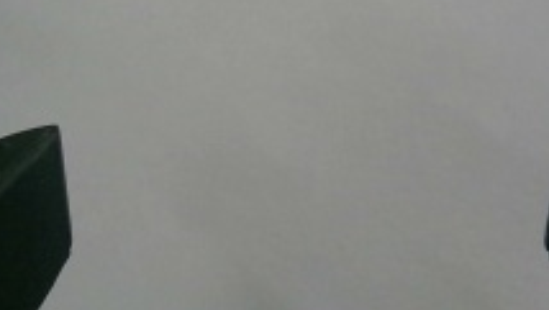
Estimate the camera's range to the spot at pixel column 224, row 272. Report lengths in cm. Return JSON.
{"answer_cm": 20.4}

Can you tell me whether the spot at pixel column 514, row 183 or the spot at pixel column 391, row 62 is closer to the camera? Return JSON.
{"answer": "spot at pixel column 514, row 183"}

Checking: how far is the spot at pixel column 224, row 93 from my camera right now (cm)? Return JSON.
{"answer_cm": 24.5}

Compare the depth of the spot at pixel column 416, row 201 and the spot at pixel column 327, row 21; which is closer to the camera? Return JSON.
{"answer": "spot at pixel column 416, row 201"}

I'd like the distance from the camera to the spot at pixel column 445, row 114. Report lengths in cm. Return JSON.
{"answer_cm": 23.0}

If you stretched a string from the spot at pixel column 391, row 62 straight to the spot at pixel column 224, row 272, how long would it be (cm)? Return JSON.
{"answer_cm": 11.6}

